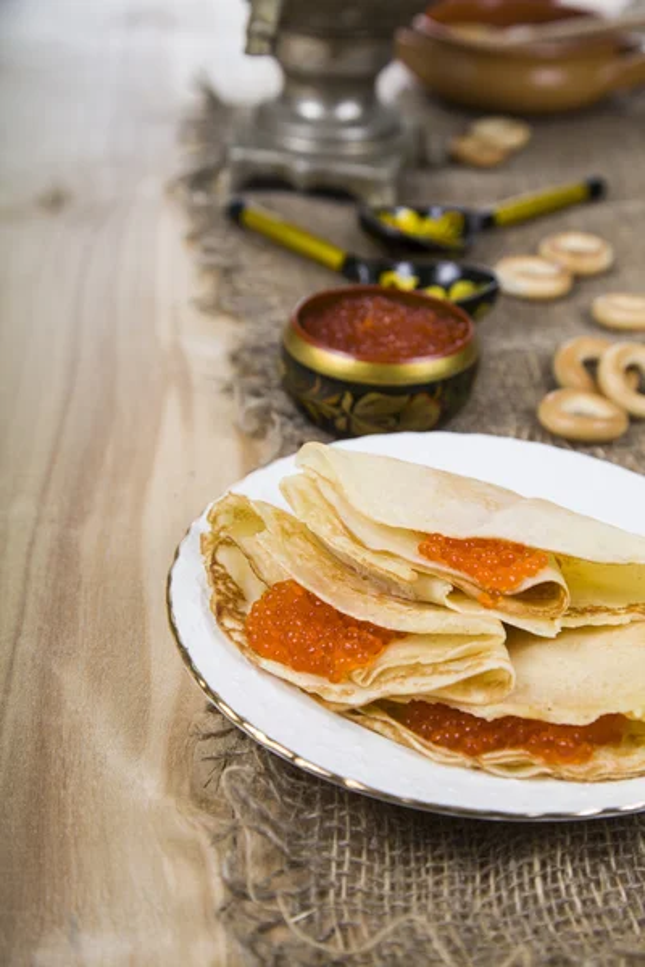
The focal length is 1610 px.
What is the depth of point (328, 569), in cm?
66.1
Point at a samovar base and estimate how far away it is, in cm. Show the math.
Position in the image: (321, 166)
Edge pixels: (228, 158), (407, 166)
Size in pixels = √((407 − 228)² + (166 − 158)²) = 179 px
Physical size ≈ 12.0 cm
Depth = focal length × physical size / size in pixels = 1610 × 12.0 / 179 = 107.9 cm
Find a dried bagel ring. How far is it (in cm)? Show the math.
Position in the image: (582, 416)
Edge pixels: (539, 408), (628, 426)
Size in pixels = √((628 − 539)² + (426 − 408)²) = 91 px
Physical size ≈ 4.7 cm
Depth = focal length × physical size / size in pixels = 1610 × 4.7 / 91 = 83.2 cm
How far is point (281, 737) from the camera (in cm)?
60.7
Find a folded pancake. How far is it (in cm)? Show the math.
Position in the image: (337, 618)
Edge pixels: (202, 550), (502, 695)
Size in pixels = √((502 − 202)² + (695 − 550)²) = 333 px
Physical size ≈ 13.3 cm
Depth = focal length × physical size / size in pixels = 1610 × 13.3 / 333 = 64.3 cm
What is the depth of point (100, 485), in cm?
79.9
